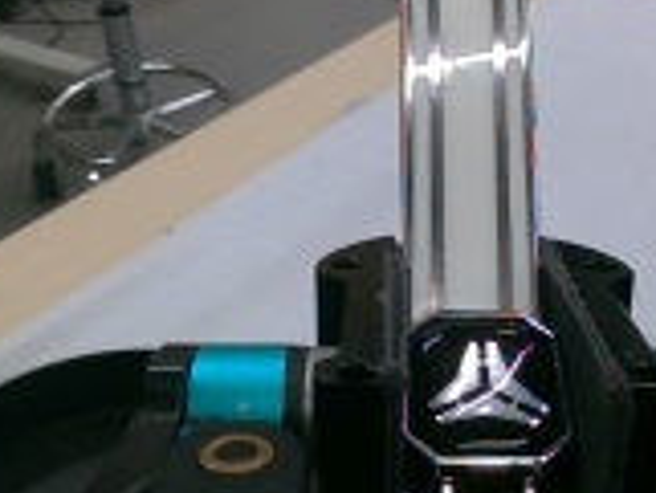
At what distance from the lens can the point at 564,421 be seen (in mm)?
86

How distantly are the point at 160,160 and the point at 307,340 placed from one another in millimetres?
197

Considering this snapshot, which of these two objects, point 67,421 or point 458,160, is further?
point 67,421

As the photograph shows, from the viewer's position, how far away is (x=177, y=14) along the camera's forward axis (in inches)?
86.76

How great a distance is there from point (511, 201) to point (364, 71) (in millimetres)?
508

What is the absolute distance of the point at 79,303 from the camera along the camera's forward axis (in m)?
0.40

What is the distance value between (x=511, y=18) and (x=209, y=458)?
67 mm

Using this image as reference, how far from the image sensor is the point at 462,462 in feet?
0.28

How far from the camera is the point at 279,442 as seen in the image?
7.2 centimetres

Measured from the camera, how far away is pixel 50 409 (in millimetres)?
329

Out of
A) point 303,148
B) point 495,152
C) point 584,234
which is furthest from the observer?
point 303,148

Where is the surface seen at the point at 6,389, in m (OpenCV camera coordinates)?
(-0.113, 0.050, 0.316)

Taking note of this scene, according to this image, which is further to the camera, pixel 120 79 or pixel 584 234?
pixel 120 79

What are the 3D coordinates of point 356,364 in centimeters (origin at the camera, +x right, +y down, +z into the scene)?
(0.3, 1.1, 7.8)

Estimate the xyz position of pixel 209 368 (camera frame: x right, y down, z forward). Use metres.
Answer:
(-0.011, 0.012, 0.084)

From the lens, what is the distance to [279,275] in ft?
1.32

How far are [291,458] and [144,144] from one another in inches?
63.09

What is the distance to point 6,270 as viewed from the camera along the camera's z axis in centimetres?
44.8

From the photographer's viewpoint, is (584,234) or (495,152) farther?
(584,234)

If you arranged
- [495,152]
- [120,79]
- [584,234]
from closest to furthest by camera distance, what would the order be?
[495,152] < [584,234] < [120,79]

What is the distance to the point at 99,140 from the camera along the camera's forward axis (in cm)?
169.5

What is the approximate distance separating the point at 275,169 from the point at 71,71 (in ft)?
4.95

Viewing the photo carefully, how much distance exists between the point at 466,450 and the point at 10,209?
1.64m
